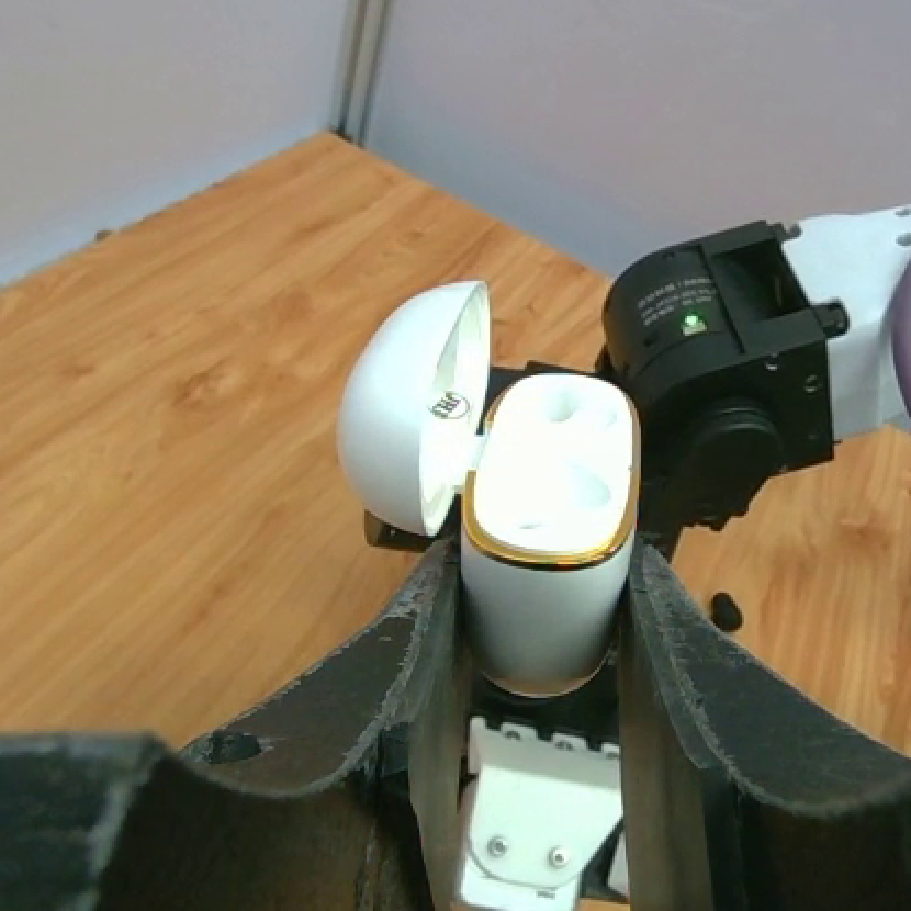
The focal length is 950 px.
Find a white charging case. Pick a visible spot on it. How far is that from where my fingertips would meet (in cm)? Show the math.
Where the fingertips would meet: pixel (546, 561), depth: about 14.9 cm
White charging case: pixel (541, 473), depth: about 11.8 cm
Forward = object depth - fingertip depth = 11.8 - 14.9 = -3.1 cm
Right of the fingertips: about 0.0 cm
Down from the fingertips: about -1.5 cm
Straight-line distance = sqrt(forward^2 + right^2 + down^2) = sqrt((-3.1)^2 + 0.0^2 + (-1.5)^2) = 3.4 cm
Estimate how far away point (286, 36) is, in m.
0.794
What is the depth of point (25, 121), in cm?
59.2
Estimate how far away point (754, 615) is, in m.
0.617
